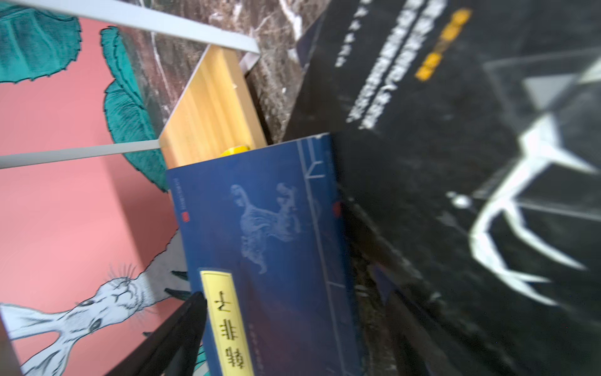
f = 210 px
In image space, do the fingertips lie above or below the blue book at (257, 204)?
The fingertips appear below the blue book at (257, 204) in the photo.

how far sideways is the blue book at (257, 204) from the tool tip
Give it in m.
0.021 metres to the left, approximately.

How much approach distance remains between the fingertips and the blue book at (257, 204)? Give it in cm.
Around 3.6 centimetres to go.

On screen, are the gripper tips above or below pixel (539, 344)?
In the picture, the gripper tips are above pixel (539, 344).

